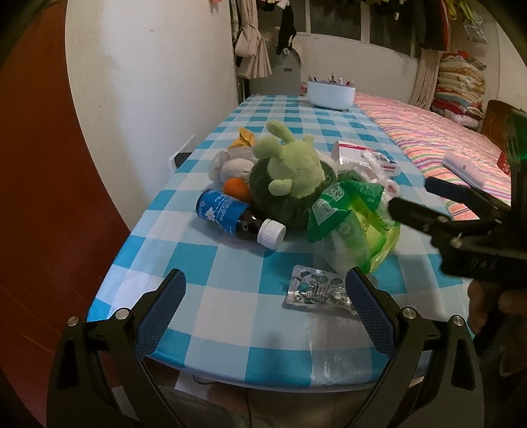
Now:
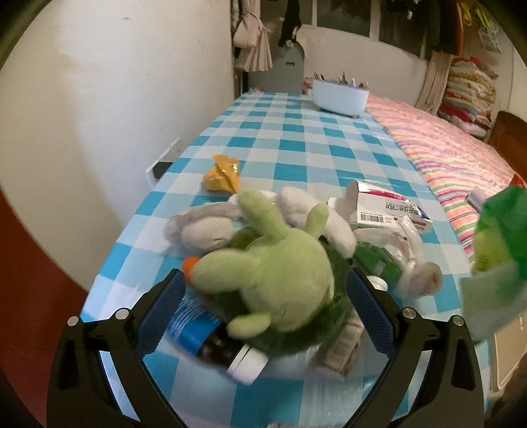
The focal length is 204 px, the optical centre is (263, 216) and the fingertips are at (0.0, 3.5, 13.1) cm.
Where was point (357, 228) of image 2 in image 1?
[339, 166]
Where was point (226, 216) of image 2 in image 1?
[250, 160]
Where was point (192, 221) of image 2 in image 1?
[229, 158]
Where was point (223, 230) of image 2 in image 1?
[249, 167]
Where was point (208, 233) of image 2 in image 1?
[240, 166]
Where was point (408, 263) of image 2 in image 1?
[372, 180]
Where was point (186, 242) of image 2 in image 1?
[224, 173]
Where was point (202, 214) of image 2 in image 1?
[235, 155]
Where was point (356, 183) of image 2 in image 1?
[338, 142]
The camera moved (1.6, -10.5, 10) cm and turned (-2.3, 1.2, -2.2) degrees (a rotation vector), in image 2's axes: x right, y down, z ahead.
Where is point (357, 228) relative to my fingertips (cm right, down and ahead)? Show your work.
Match in image 1: (339, 166)
Lens distortion: too large to triangulate
Depth by eye ~ 22.4 cm
Right of the camera ~ 11.2 cm
Down from the camera ~ 1.5 cm
Offset = (right, down, depth) - fingertips = (11.2, 1.5, 22.4) - (0.0, 3.5, 13.1) = (11.2, -2.0, 9.3) cm
Between the fingers? no
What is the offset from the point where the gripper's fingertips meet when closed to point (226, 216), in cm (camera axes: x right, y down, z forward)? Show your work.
Match in image 1: (250, 160)
Lens distortion: small
Corrected for the turn = (250, 160) rotated by (2.3, -1.2, 2.2) degrees = (248, 150)
Shift in y = 150 - 216 = -66 px
Pixels from centre = 150 - 216 = -66 px
Depth = (focal length * move down - pixels from centre * move ahead) / shift = (204 * (-10.5) - (-66) * 10) / (-66) = (-2142 - (-660)) / (-66) = -1482 / (-66) = 22.5 cm
Right of the camera = (x - centre x) * depth / focal length = (226 - 263) * 22.5 / 204 = -4.1 cm
Down from the camera = (y - centre y) * depth / focal length = (216 - 216) * 22.5 / 204 = 0.0 cm
Offset = (right, down, depth) - fingertips = (-4.1, 0.0, 22.5) - (0.0, 3.5, 13.1) = (-4.1, -3.5, 9.4) cm
Between the fingers? no
